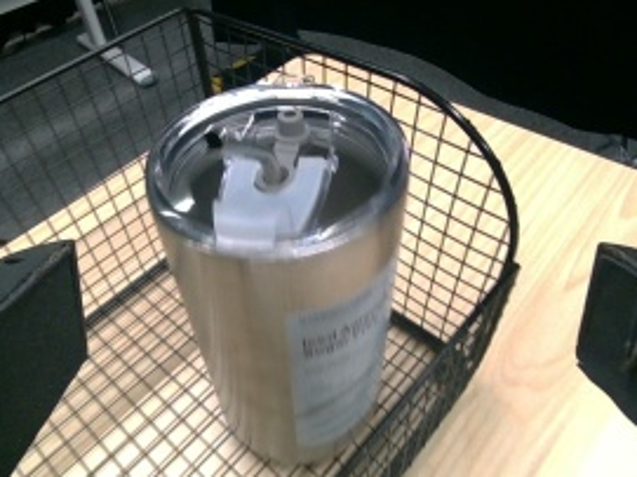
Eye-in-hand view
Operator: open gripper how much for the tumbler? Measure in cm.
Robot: 7.3 cm.
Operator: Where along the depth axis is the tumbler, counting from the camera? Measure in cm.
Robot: 14.9 cm.
